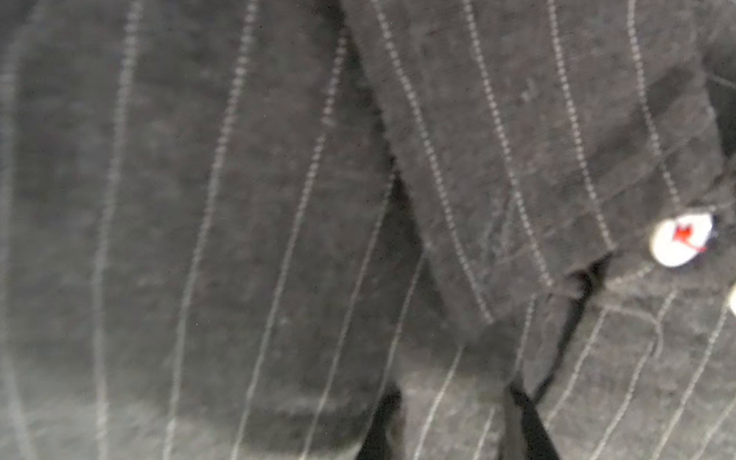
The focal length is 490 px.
How much distance separates the camera from the charcoal pinstriped shirt @ (99, 105)? Roughly is fine.

Roughly 3 in from the viewpoint.

What's the spatial distance between the collar @ (504, 27) and the charcoal pinstriped shirt @ (99, 105)? Roughly is fine.

About 2 in, straight-line.

For this photo, is the spot at (589, 268) or the collar @ (504, 27) closer to the camera?

It looks like the collar @ (504, 27) is nearer.

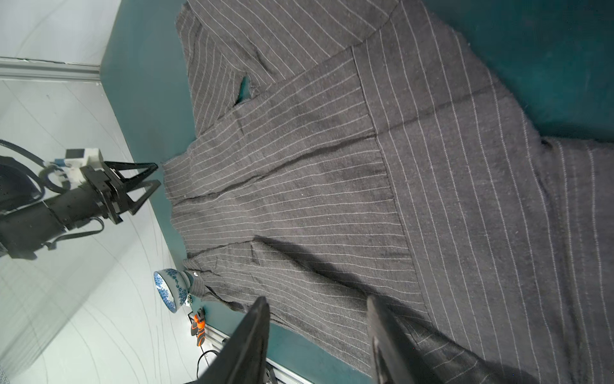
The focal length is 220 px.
How much distance separates the camera from the glossy blue-and-white bowl @ (171, 287)? Roughly is fine.

Roughly 23 in from the viewpoint.

What's the spatial distance between the glossy blue-and-white bowl @ (171, 287) and the whole shirt @ (332, 166)? Roughly is fine.

About 23 in, straight-line.

For this photo, is the whole shirt @ (332, 166) or the spot at (415, 181) closer to the camera?

It looks like the spot at (415, 181) is nearer.

